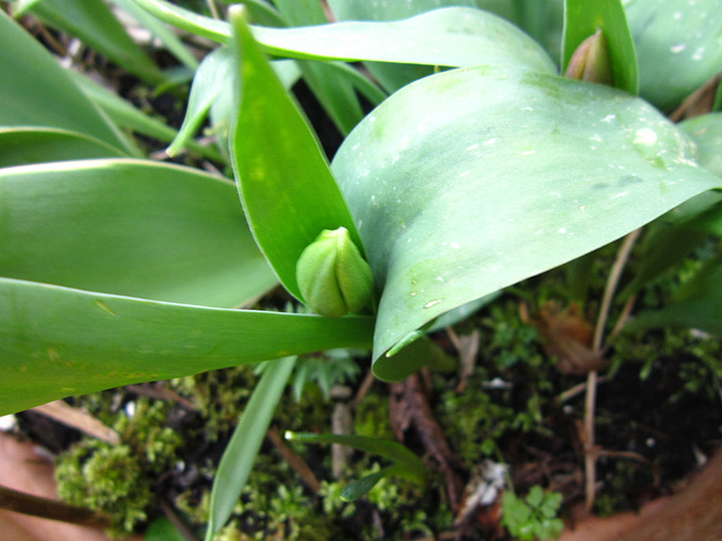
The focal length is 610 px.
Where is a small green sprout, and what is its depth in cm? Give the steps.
Pixel: (334, 275)
Edge pixels: (324, 230), (344, 315)
Apparent size = √((344 − 324)² + (315 − 230)²) = 87 px
Real size ≈ 2.4 cm
Distance = focal length × real size ÷ apparent size = 610 × 2.4 ÷ 87 = 16.8 cm
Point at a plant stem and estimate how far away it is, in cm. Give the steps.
Pixel: (592, 375)
Edge pixels: (586, 506), (626, 236)
Apparent size = √((626 − 586)² + (506 − 236)²) = 273 px
Real size ≈ 12.9 cm
Distance = focal length × real size ÷ apparent size = 610 × 12.9 ÷ 273 = 28.8 cm
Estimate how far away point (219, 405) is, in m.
0.29
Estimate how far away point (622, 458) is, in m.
0.27
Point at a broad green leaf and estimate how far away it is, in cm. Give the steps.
Pixel: (280, 168)
Edge pixels: (239, 17), (300, 296)
Apparent size = √((300 − 239)² + (296 − 17)²) = 286 px
Real size ≈ 7.2 cm
Distance = focal length × real size ÷ apparent size = 610 × 7.2 ÷ 286 = 15.4 cm
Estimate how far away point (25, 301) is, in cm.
13.6
